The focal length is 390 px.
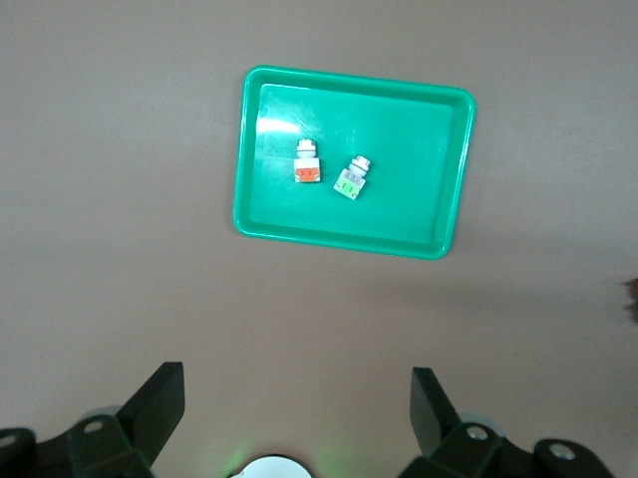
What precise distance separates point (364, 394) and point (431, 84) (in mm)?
518

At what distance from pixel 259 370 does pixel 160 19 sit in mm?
578

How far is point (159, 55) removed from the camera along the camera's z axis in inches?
22.68

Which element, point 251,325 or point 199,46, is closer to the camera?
point 199,46

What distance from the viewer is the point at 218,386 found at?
0.68 m

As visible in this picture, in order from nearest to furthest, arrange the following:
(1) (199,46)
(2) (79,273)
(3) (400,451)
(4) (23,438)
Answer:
(4) (23,438), (1) (199,46), (2) (79,273), (3) (400,451)

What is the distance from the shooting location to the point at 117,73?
58.3 centimetres

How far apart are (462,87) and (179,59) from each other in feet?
1.39

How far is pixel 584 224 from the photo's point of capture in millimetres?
601

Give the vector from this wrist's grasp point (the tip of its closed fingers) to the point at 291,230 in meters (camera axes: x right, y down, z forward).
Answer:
(-0.038, -0.082, 0.450)

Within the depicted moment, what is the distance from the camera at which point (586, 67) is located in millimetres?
556

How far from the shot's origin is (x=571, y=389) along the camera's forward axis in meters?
0.65

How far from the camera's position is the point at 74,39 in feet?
1.89

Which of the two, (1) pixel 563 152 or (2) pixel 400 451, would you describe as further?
(2) pixel 400 451

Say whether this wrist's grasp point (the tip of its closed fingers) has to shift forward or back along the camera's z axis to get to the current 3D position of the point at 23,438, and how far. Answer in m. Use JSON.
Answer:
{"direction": "back", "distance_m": 0.067}

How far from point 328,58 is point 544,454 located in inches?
22.68

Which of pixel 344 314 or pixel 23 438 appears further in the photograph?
pixel 344 314

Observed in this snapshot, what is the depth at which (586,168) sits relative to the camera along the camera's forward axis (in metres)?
0.58

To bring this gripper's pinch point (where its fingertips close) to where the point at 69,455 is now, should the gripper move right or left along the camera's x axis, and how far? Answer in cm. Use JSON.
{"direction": "left", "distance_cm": 5.3}

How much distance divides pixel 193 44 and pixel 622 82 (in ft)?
2.07

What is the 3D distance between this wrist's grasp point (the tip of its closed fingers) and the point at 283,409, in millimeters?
571

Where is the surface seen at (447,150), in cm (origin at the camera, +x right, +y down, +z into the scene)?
(19.0, -14.1, 58.6)

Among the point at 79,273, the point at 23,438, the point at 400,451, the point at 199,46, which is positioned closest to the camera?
the point at 23,438

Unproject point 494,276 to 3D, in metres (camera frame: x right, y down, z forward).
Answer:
(0.279, 0.053, 0.622)

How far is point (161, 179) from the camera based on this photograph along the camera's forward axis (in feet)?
2.01

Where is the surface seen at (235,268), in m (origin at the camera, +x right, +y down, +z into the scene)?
(-0.142, 0.041, 0.636)

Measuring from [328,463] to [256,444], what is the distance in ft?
0.44
